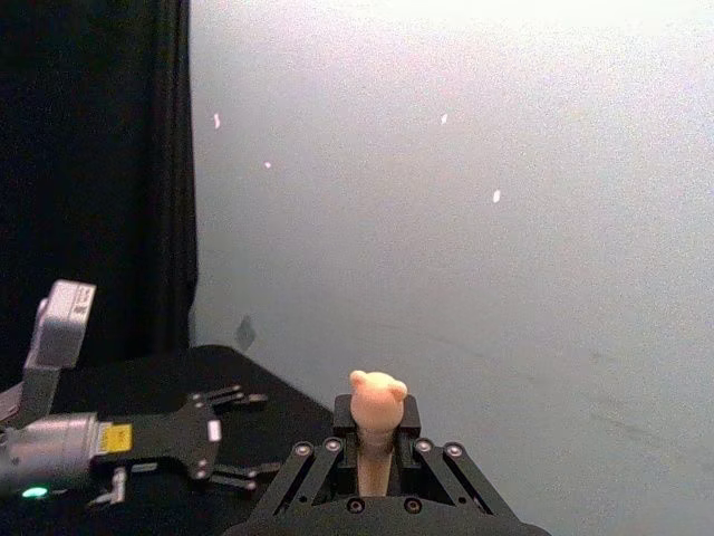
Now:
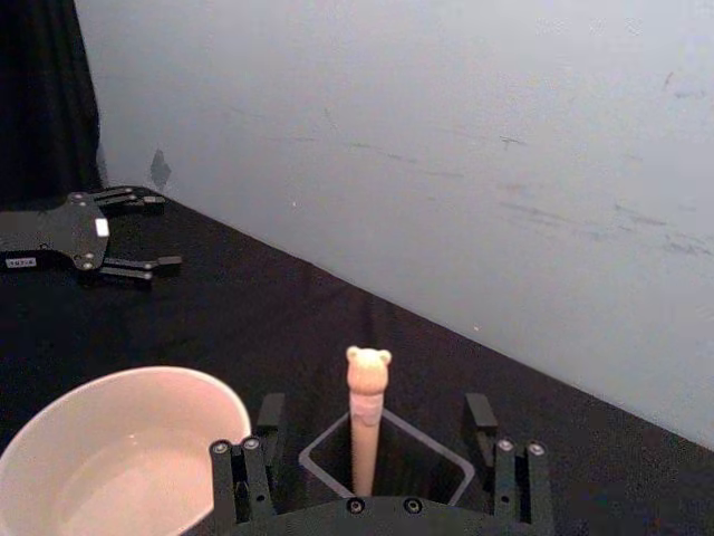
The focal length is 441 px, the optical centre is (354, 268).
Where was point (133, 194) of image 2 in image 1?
[240, 392]
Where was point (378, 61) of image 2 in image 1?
[462, 270]
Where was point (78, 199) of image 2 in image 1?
[195, 400]
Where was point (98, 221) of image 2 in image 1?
[212, 424]
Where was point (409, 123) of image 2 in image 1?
[493, 326]
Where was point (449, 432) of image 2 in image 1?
out of view
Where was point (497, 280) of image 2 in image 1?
[592, 495]
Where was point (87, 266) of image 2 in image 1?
[200, 475]
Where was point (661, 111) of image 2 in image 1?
out of view
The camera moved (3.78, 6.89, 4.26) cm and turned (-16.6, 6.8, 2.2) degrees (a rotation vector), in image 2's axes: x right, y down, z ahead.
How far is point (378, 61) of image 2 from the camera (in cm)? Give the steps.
Same point in image 1: (462, 270)
Lens distortion: small
With the camera's turn undone = (462, 270) rotated by (16.6, -6.8, -2.2) degrees = (408, 137)
Shift in y = 137 − 61 = 76 px
Pixels from centre = 137 − 268 = -131 px
Depth = (focal length × move down − pixels from centre × move ahead) / shift = (441 × 6.89 − (-131) × 4.26) / 76 = (3038.49 − (-558.06)) / 76 = 3596.55 / 76 = 47.3 cm
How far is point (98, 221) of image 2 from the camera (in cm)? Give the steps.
Same point in image 1: (212, 424)
Lens distortion: small
With the camera's turn undone = (212, 424) rotated by (16.6, -6.8, -2.2) degrees = (166, 300)
Shift in y = 300 − 221 = 79 px
Pixels from centre = 300 − 268 = 32 px
Depth = (focal length × move down − pixels from centre × move ahead) / shift = (441 × 6.89 − 32 × 4.26) / 79 = (3038.49 − 136.32) / 79 = 2902.17 / 79 = 36.7 cm
